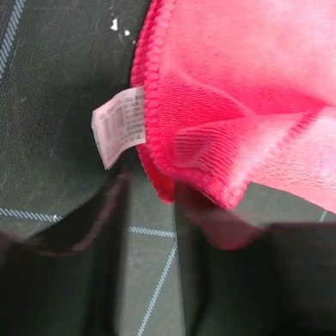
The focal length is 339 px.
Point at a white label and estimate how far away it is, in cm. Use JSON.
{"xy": [120, 126], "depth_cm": 13.8}
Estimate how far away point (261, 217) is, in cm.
19.8
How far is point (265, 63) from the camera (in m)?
0.159
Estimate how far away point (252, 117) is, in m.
0.135
